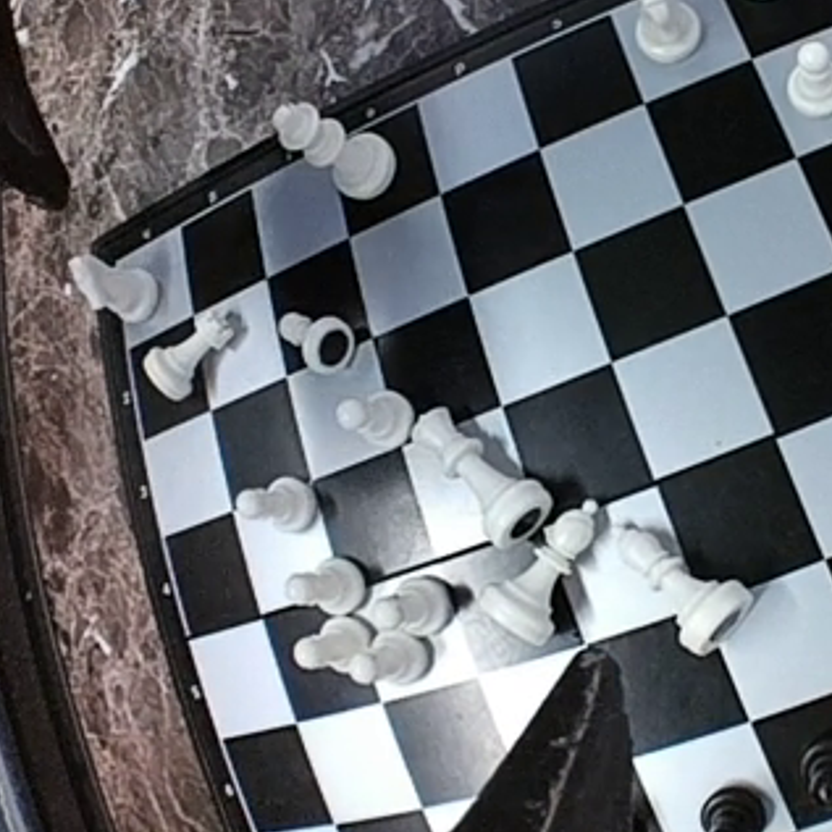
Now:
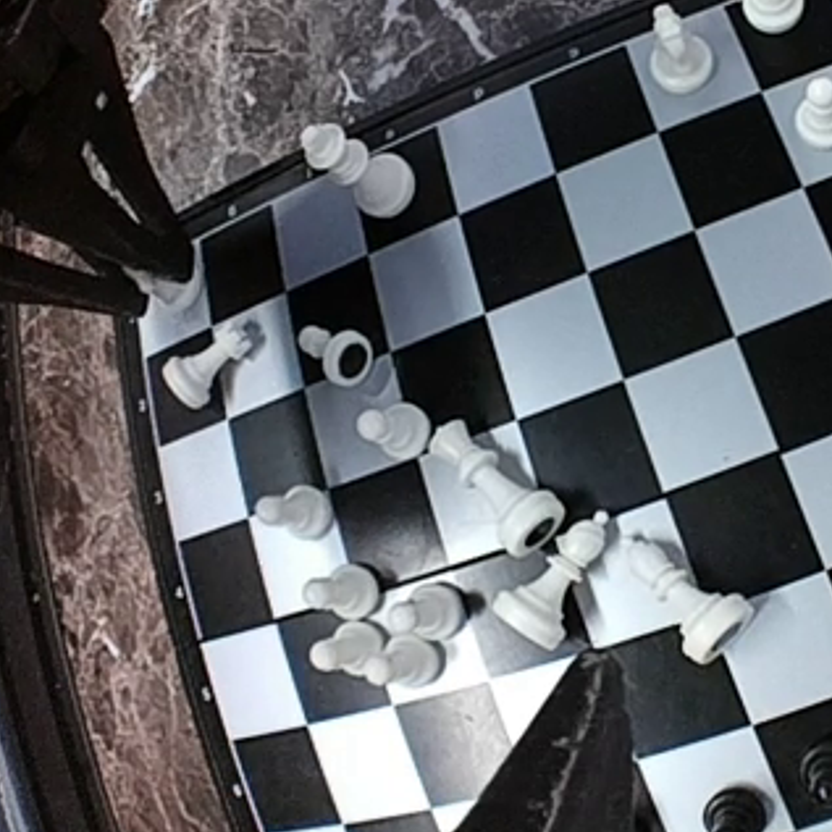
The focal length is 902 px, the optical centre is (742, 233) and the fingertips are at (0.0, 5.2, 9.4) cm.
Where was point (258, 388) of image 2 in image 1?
[240, 378]
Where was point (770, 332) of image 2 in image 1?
[763, 310]
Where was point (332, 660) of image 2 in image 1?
[316, 657]
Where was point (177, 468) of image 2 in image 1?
[161, 462]
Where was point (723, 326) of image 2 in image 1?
[714, 305]
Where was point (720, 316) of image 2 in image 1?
[711, 294]
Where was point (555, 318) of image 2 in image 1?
[540, 299]
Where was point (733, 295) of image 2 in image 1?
[725, 272]
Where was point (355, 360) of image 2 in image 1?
[336, 347]
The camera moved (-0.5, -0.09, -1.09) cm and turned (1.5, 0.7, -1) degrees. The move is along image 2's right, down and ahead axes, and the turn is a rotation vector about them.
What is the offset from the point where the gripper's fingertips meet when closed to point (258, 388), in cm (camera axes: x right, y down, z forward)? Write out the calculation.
In image 1: (240, 378)
Lens distortion: too large to triangulate
Depth by eye ~ 24.5 cm
Right of the camera ~ -14.8 cm
Down from the camera ~ 4.7 cm
From the fingertips = (right, down, depth) - fingertips = (-14.8, 4.7, 24.5) - (0.0, 5.2, 9.4) = (-14.8, -0.5, 15.1) cm
Would closing now pinch that exact spot? no
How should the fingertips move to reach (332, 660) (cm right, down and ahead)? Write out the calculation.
In image 1: (316, 657)
Lens distortion: too large to triangulate
Depth by eye ~ 19.9 cm
Right of the camera ~ -10.6 cm
Down from the camera ~ 11.0 cm
From the fingertips = (right, down, depth) - fingertips = (-10.6, 11.0, 19.9) - (0.0, 5.2, 9.4) = (-10.6, 5.8, 10.5) cm
Would closing now pinch that exact spot? no
